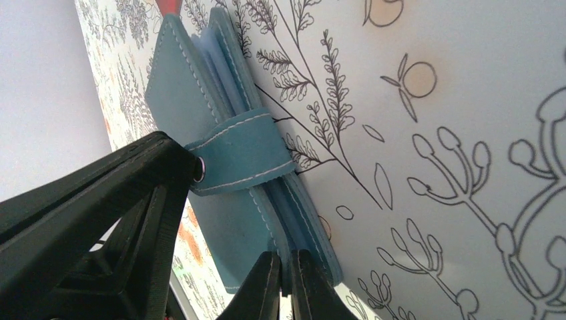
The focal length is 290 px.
Is it the case that the surface at 328,273 lies farther from the camera than the surface at 118,145?
no
Tell me the distance from the viewpoint to the surface at 95,169. In inches, please.
~3.7 inches
How far into the scene is the surface at 512,24, counting from the camera, in inches?
~1.7 inches
From the camera, how far is the surface at 371,58, in inches?
~2.5 inches
Tell me the distance between the camera and the surface at 235,92. In inches, please.
~3.8 inches
